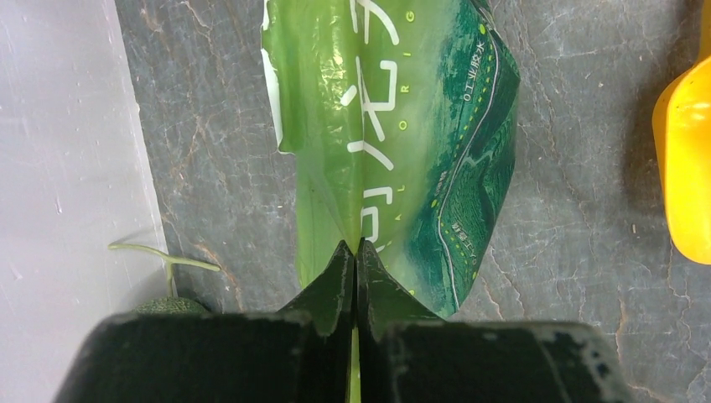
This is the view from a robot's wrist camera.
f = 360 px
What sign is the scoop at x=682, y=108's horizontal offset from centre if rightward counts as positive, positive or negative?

positive

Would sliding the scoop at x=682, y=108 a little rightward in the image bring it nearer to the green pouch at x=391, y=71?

no

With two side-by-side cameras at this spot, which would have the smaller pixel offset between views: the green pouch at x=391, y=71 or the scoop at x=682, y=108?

the scoop

